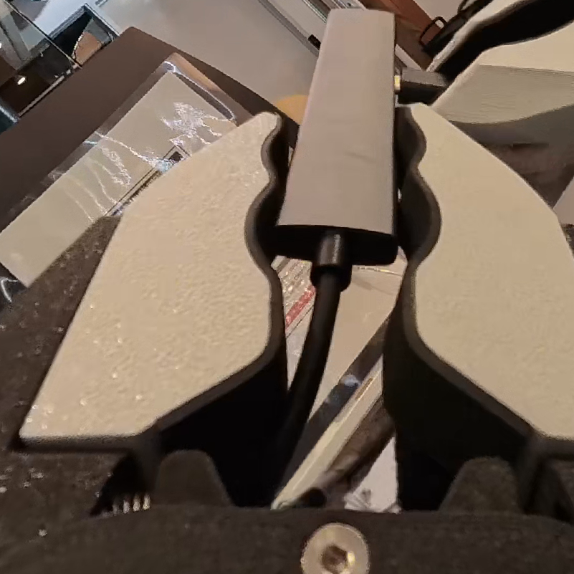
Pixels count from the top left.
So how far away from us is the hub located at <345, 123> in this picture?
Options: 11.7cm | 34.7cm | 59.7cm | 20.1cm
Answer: 11.7cm
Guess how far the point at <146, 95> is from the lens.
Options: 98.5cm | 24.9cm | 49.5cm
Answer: 49.5cm
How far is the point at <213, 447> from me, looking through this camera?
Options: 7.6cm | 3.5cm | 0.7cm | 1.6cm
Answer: 7.6cm
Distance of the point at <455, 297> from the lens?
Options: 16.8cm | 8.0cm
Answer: 8.0cm
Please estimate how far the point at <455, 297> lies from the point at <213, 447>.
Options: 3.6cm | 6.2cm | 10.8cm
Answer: 3.6cm
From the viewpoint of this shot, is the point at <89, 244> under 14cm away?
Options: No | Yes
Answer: Yes
